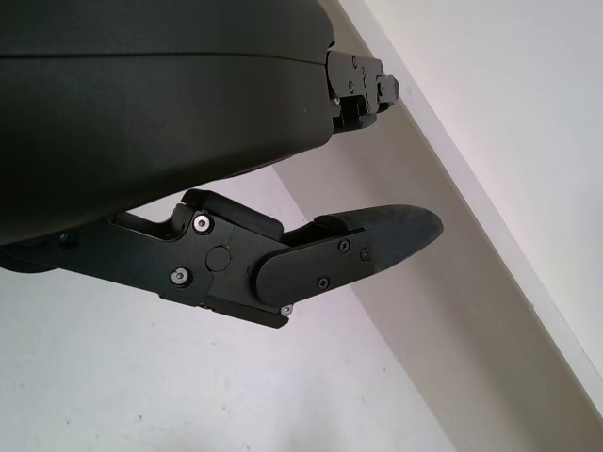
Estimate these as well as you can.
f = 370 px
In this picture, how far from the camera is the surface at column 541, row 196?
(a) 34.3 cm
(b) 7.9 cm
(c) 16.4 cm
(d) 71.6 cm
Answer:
d
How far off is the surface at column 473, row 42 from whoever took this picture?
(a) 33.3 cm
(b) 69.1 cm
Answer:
b
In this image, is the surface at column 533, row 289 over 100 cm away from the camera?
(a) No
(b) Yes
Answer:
a
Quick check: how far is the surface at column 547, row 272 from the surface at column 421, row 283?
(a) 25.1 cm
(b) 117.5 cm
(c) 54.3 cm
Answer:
a
